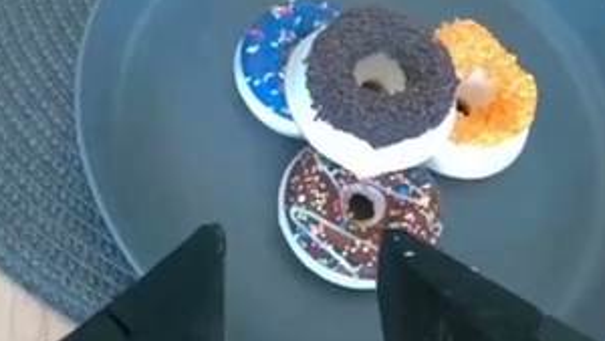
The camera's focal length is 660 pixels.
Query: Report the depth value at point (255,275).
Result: 19.8 centimeters
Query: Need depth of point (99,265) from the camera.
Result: 19.3 centimeters
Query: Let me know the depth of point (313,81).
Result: 18.2 centimeters
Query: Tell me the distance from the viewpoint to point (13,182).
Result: 19.8 centimeters
